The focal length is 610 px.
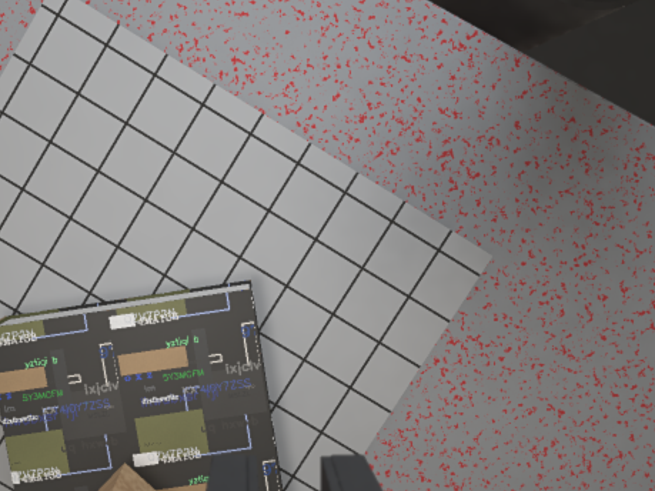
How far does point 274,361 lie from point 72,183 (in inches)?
5.94

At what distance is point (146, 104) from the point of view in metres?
0.32

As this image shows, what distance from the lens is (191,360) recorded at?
0.31m

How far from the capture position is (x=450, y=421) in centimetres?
36.4

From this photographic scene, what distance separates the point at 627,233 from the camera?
36.4 centimetres

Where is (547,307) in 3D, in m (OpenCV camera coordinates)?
(0.121, 0.034, 0.364)

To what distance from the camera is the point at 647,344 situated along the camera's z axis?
0.37 meters

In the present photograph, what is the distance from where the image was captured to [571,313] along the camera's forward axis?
0.37 meters

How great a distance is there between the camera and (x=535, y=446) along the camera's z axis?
14.66 inches

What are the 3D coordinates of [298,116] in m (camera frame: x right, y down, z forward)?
(-0.017, -0.071, 0.334)

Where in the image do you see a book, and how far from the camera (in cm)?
(136,408), 31.1 cm

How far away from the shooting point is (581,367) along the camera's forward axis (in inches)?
14.58
